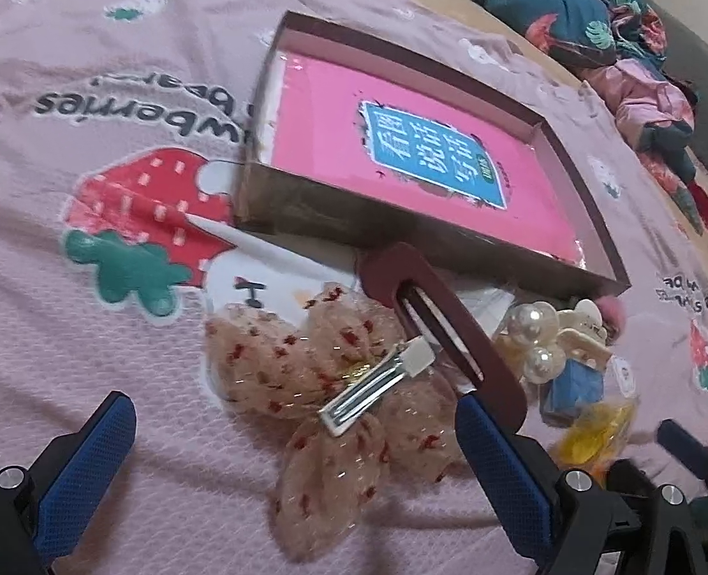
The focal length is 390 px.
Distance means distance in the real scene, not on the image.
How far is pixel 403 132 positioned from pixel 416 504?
25.3 centimetres

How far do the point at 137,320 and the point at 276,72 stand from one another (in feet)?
0.764

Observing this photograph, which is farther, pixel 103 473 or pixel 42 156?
pixel 42 156

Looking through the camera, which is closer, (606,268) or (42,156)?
(42,156)

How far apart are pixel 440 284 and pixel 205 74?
8.32 inches

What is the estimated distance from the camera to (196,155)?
0.202m

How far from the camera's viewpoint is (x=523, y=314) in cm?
19.6

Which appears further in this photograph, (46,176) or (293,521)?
(46,176)

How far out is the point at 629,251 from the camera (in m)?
0.369

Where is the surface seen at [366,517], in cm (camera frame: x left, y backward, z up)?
(-0.8, -13.5, -9.0)

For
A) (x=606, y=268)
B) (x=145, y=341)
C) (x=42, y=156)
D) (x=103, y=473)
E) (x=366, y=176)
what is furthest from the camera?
(x=606, y=268)

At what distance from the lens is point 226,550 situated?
0.360 feet

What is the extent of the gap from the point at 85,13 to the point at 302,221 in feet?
1.001

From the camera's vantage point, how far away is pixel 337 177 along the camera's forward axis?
23.4cm

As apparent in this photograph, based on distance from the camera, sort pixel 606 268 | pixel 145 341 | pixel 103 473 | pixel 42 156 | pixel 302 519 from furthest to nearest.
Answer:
pixel 606 268 > pixel 42 156 > pixel 145 341 > pixel 302 519 > pixel 103 473

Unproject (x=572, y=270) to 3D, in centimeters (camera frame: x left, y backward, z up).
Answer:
(-14.8, -23.5, 1.1)

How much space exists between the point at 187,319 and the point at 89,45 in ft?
0.815

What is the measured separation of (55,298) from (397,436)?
142 millimetres

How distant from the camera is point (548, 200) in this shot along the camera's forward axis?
1.132 feet

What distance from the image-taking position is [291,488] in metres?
0.116

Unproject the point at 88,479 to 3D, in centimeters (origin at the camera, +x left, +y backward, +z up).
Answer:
(6.1, -6.9, -4.6)

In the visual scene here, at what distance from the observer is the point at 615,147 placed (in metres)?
0.579

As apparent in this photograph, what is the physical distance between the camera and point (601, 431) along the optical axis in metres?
0.184
